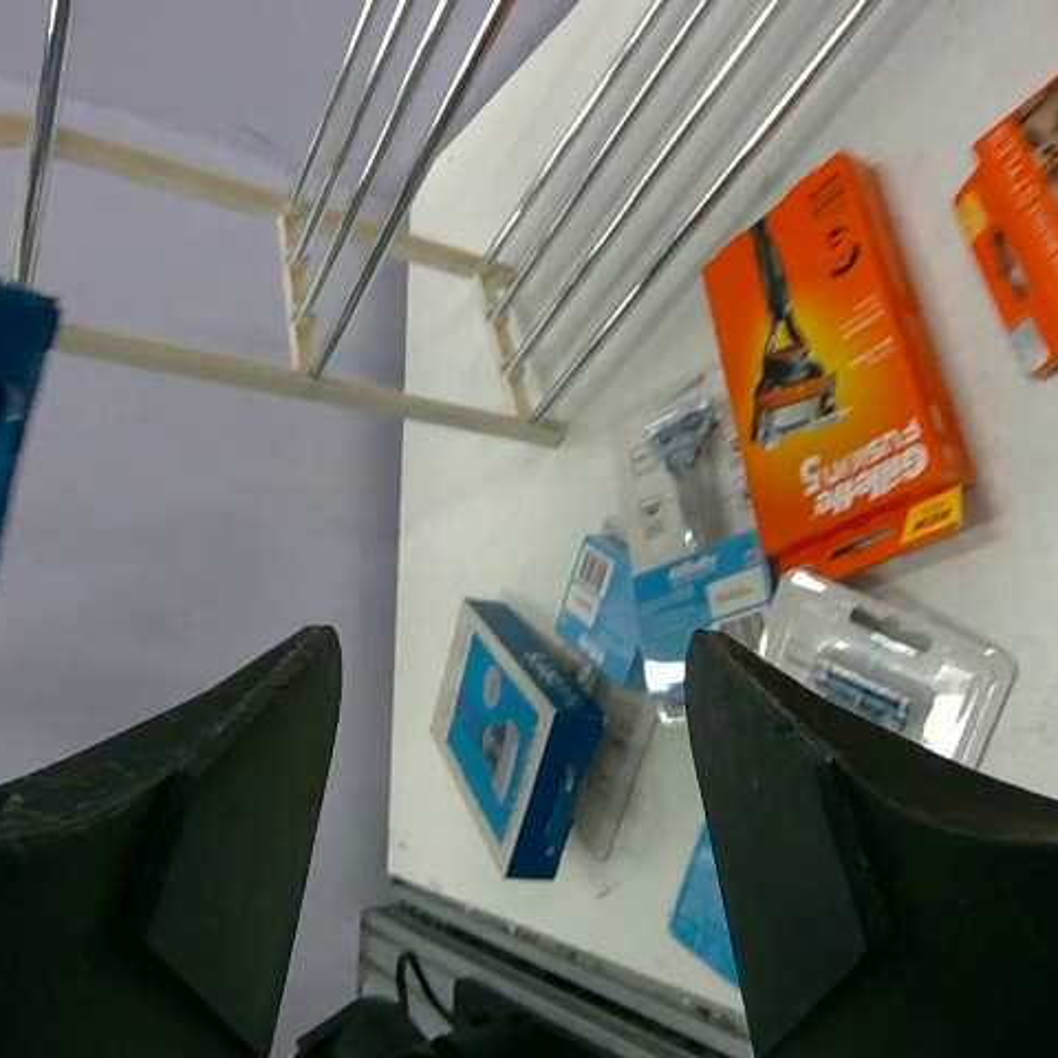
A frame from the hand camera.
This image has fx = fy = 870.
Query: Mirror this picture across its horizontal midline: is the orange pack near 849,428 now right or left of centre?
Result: right
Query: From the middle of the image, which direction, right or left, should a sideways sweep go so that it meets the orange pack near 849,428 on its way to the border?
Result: right
